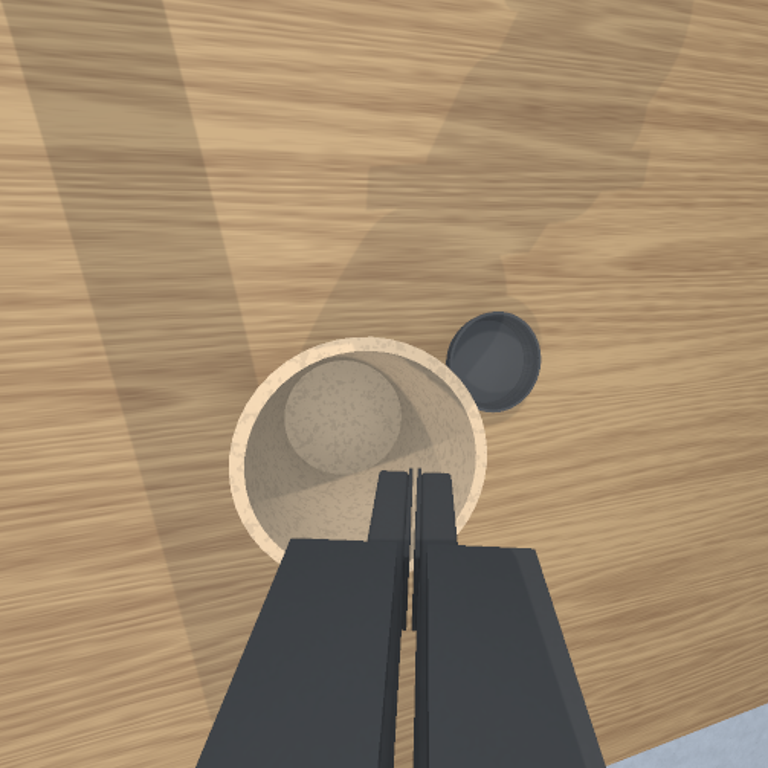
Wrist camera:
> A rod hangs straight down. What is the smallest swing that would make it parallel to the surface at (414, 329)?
90 deg
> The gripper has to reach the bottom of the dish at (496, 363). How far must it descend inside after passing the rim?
12 mm
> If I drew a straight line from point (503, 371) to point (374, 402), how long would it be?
78 mm
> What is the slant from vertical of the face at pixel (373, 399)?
90 deg
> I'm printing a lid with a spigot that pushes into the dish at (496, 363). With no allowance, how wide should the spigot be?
51 mm
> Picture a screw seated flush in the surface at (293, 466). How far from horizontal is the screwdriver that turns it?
7 deg
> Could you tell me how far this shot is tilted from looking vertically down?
12 deg
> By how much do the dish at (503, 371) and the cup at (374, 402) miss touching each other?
23 mm
